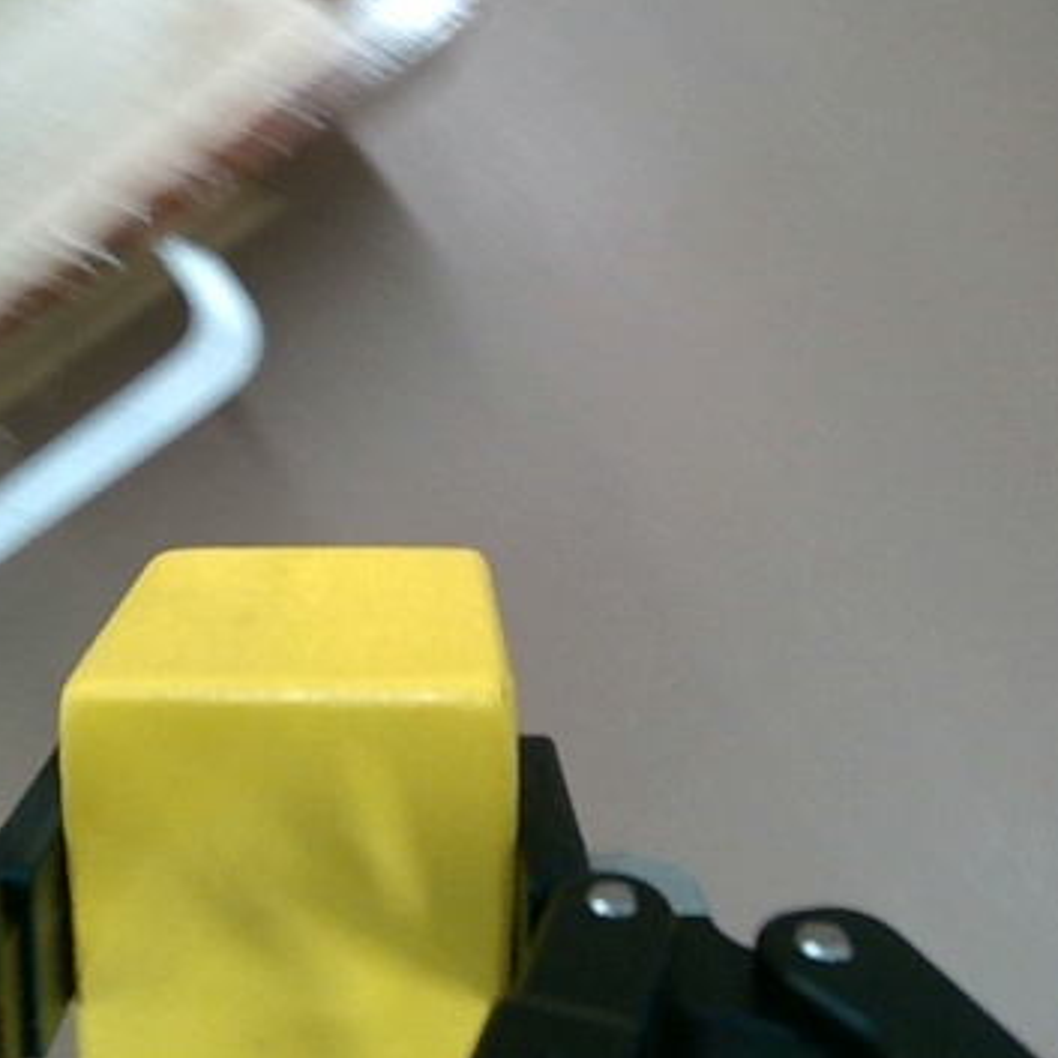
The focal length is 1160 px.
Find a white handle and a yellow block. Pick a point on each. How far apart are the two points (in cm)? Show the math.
White handle: pixel (208, 370), depth ≈ 28.7 cm
Yellow block: pixel (286, 717), depth ≈ 12.4 cm
Difference across the image ≈ 5.1 cm
Depth difference = 28.7 - 12.4 = 16.3 cm
Total distance = √(difference across the image² + depth difference²) = √(5.1² + 16.3²) = 17.1 cm
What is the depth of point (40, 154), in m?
0.306
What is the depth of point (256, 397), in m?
0.429
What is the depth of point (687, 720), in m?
0.432
